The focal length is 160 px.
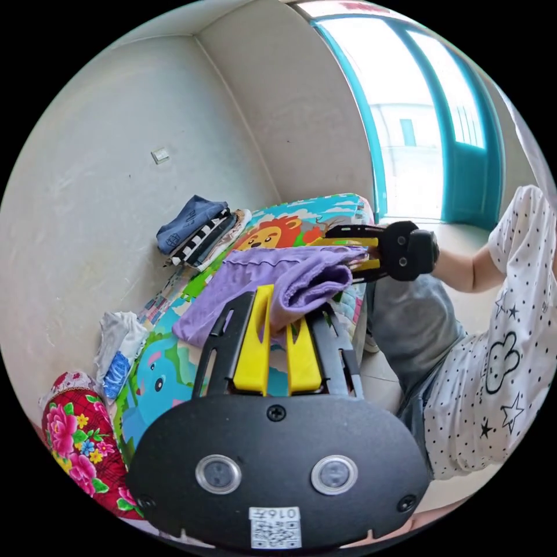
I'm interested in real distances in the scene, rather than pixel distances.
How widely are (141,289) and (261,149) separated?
194.2 cm

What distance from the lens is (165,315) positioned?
27.35 inches

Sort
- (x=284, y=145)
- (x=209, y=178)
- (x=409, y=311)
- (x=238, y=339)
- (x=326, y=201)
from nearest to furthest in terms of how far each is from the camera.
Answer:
(x=238, y=339), (x=409, y=311), (x=326, y=201), (x=209, y=178), (x=284, y=145)

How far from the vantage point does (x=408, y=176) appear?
1.26 meters

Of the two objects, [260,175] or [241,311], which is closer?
[241,311]

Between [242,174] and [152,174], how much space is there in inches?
37.81

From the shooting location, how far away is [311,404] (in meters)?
0.05

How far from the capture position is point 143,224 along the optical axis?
31.95 inches

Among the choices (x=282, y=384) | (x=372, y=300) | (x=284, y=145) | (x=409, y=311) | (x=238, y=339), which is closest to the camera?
(x=238, y=339)

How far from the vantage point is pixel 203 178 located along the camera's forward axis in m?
1.13

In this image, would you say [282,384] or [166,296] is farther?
[166,296]

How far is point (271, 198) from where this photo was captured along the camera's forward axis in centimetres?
196.6

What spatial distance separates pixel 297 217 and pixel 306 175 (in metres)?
1.31

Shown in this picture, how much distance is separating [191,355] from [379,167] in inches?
83.77

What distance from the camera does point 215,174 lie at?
1.23 meters

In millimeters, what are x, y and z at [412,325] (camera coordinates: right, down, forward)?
(380, 125, 373)

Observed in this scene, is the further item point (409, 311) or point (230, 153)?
point (230, 153)

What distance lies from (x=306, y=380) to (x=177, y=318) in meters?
0.75

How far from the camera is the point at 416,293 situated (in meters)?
0.37

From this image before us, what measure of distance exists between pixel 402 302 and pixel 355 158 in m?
1.67

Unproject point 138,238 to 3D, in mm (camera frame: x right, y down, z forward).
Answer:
(-938, -291, 802)

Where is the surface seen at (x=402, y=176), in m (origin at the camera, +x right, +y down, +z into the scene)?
(1.354, -1.188, 1.298)

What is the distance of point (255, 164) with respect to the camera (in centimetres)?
162.4
